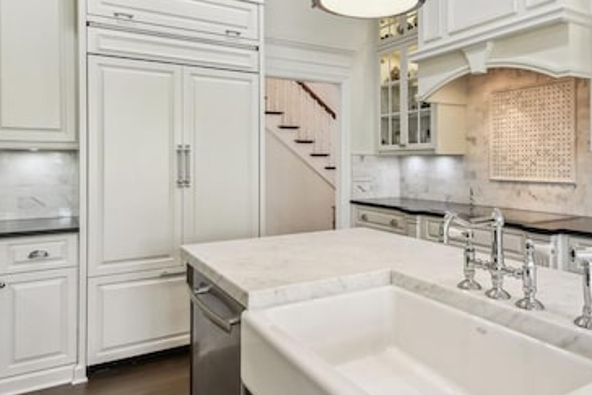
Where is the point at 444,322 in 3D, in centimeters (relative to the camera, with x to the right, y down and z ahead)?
(44, 36, 135)

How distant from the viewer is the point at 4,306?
2.95 meters

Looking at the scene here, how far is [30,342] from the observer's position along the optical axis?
3.02 metres

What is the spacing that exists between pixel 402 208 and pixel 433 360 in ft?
8.68

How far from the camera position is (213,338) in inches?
67.3

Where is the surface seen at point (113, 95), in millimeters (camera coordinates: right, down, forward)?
(-1137, -661, 3049)

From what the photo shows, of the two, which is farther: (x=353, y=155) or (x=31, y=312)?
(x=353, y=155)

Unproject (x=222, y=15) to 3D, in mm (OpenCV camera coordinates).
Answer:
(-516, -1311, 3294)

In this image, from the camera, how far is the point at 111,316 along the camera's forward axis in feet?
10.4

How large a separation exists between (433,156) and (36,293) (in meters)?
3.32

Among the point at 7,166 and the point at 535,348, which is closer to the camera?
the point at 535,348

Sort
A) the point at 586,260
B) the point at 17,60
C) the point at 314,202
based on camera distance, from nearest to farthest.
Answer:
the point at 586,260, the point at 17,60, the point at 314,202

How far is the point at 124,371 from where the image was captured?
10.5 ft

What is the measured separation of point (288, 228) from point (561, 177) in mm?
3847

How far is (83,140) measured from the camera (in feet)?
9.78

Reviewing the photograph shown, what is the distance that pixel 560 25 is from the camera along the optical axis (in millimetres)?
2563

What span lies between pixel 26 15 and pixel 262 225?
207cm

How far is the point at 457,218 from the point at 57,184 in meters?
3.08

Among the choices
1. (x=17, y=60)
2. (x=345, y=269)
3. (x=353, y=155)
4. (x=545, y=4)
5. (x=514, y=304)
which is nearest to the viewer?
(x=514, y=304)

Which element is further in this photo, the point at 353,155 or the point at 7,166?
the point at 353,155

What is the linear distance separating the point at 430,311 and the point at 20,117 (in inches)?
113

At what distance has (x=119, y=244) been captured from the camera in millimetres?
3138

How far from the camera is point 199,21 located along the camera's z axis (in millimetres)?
3226
